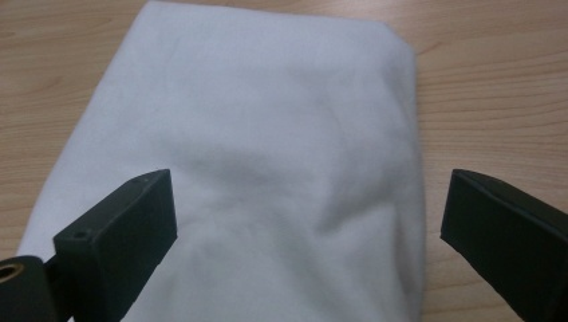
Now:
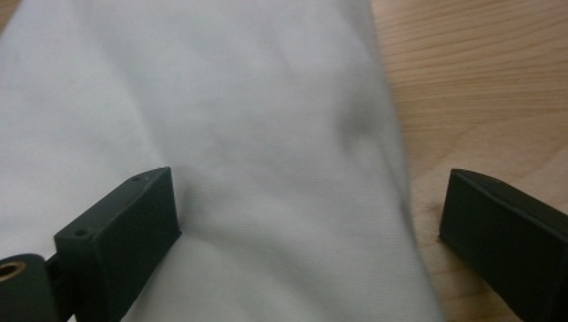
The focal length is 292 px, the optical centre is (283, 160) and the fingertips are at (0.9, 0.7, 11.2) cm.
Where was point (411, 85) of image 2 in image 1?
[445, 144]
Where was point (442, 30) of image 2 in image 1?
[477, 95]
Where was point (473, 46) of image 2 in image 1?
[501, 115]
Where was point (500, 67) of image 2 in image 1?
[521, 140]
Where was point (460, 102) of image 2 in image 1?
[484, 167]
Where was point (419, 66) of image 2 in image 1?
[454, 128]
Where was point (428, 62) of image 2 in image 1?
[461, 125]
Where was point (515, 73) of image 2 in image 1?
[533, 147]
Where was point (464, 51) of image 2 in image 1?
[493, 119]
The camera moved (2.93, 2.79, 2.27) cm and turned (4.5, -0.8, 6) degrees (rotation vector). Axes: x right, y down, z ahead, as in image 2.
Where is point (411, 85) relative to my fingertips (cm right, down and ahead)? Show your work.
In image 1: (445, 144)
Lens distortion: small
Corrected for the turn = (445, 144) rotated by (-4.5, 0.8, -6) degrees = (448, 150)
Shift in y = 150 - 85 = 65 px
Pixels from centre = 150 - 160 = -10 px
Depth = (focal length * move down - pixels from centre * move ahead) / shift = (292 * 2.79 - (-10) * 2.27) / 65 = (814.68 - (-22.7)) / 65 = 837.38 / 65 = 12.9 cm
Right of the camera = (x - centre x) * depth / focal length = (411 - 283) * 12.9 / 292 = 5.7 cm
Down from the camera = (y - centre y) * depth / focal length = (85 - 160) * 12.9 / 292 = -3.3 cm
Offset = (right, down, depth) - fingertips = (5.7, -3.3, 12.9) - (0.9, 0.7, 11.2) = (4.8, -4.0, 1.7) cm
Is that point where the fingertips would close? no
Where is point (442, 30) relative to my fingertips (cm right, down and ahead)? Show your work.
In image 1: (477, 95)
Lens distortion: small
Corrected for the turn = (477, 95) rotated by (-4.5, 0.8, -6) degrees = (473, 98)
Shift in y = 98 - 30 = 68 px
Pixels from centre = 98 - 160 = -62 px
Depth = (focal length * move down - pixels from centre * move ahead) / shift = (292 * 2.79 - (-62) * 2.27) / 68 = (814.68 - (-140.74)) / 68 = 955.42 / 68 = 14.1 cm
Right of the camera ≈ 7.8 cm
Down from the camera ≈ -6.4 cm
Offset = (right, down, depth) - fingertips = (7.8, -6.4, 14.1) - (0.9, 0.7, 11.2) = (6.9, -7.1, 2.9) cm
Is that point where the fingertips would close? no
